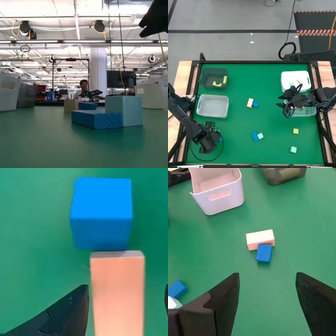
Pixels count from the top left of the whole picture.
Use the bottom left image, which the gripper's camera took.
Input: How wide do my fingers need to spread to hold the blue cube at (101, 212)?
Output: 30 millimetres or so.
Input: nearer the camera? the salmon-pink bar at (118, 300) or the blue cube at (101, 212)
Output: The blue cube is the nearer one.
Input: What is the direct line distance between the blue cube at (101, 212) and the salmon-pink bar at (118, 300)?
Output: Estimated: 51 millimetres.
